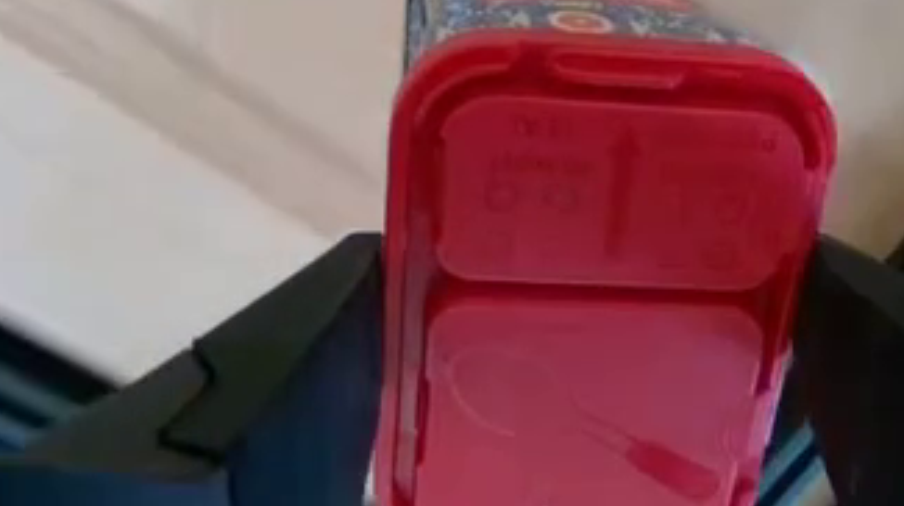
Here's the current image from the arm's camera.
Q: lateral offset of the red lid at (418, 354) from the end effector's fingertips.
2.1 centimetres to the left.
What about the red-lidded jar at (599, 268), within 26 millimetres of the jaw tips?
Yep
